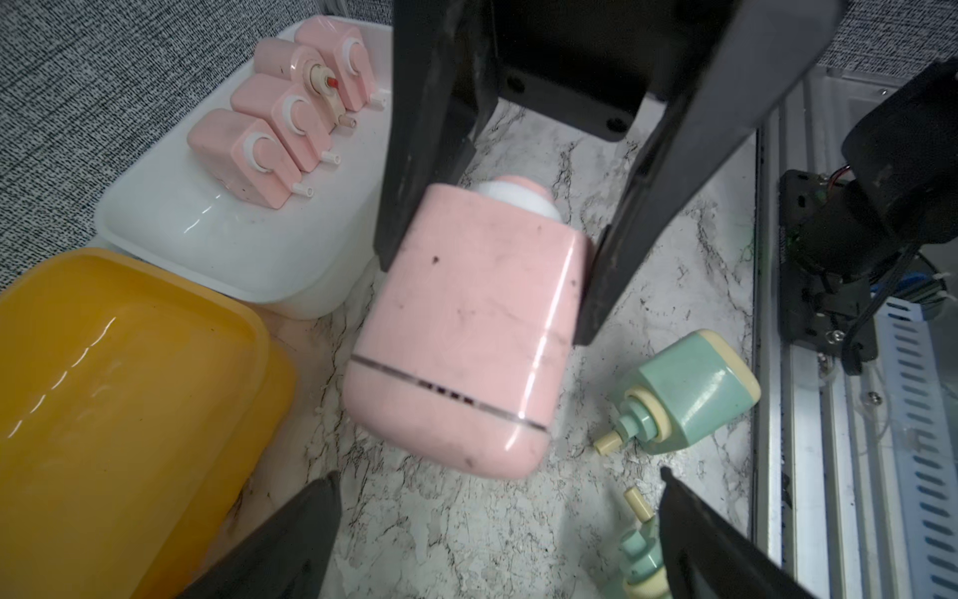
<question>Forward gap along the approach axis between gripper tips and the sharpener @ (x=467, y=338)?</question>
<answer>0.7 cm</answer>
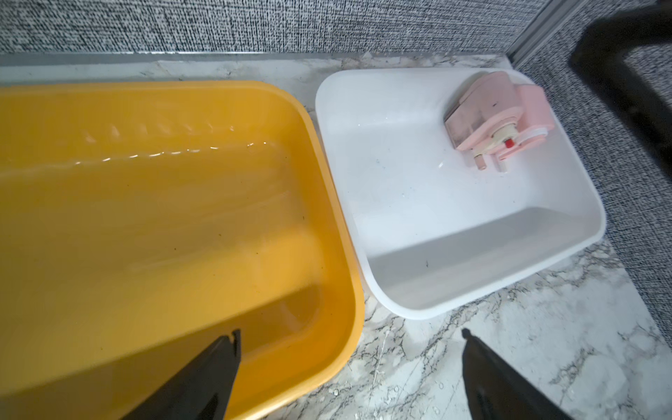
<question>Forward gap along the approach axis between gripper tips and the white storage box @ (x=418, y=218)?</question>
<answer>20.5 cm</answer>
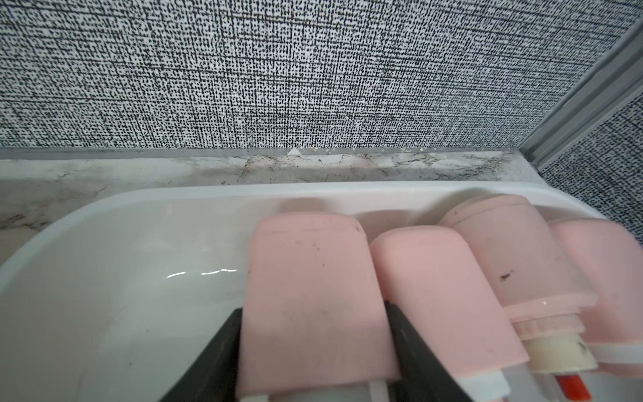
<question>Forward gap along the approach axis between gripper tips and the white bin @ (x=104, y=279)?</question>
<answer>3.1 cm</answer>
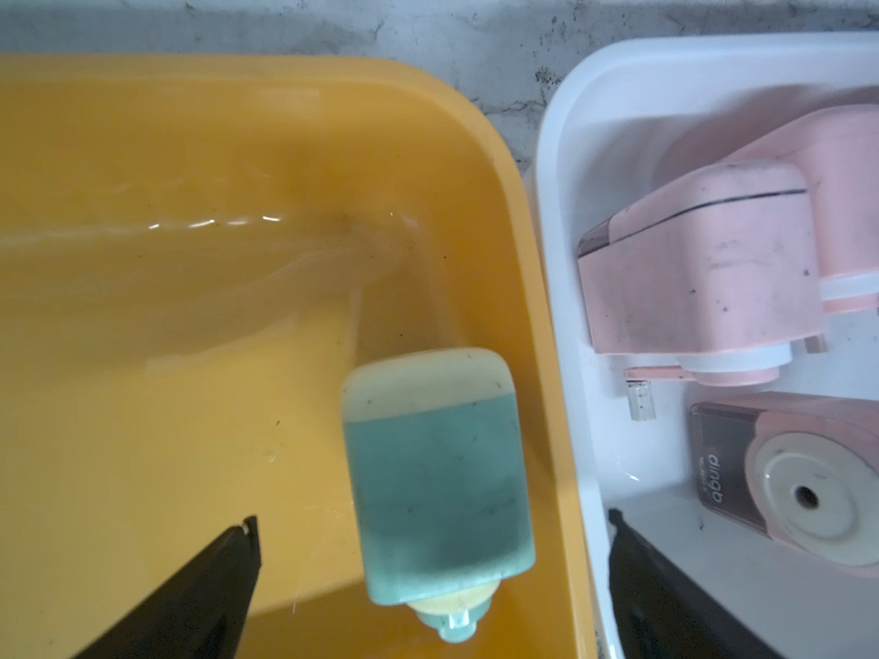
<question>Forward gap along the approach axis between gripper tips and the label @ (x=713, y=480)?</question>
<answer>7.6 cm</answer>
